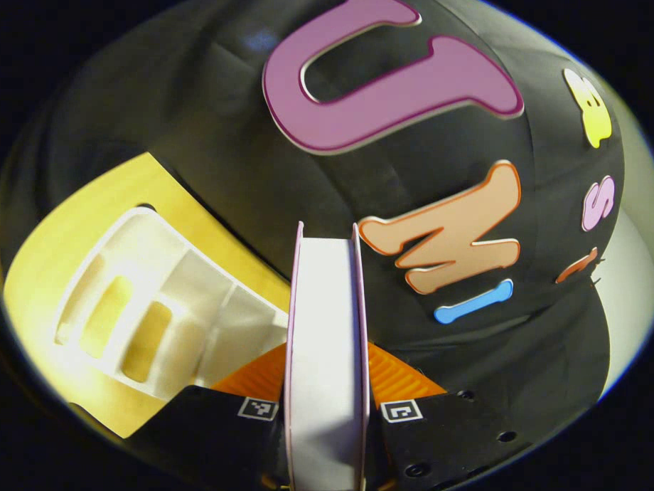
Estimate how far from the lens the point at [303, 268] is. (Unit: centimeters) About 13.4 cm.
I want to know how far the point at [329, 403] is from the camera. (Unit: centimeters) Maybe 7.9 cm.
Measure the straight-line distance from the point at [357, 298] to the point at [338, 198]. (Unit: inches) About 10.9 in apart.
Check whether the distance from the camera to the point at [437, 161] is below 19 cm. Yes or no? No.
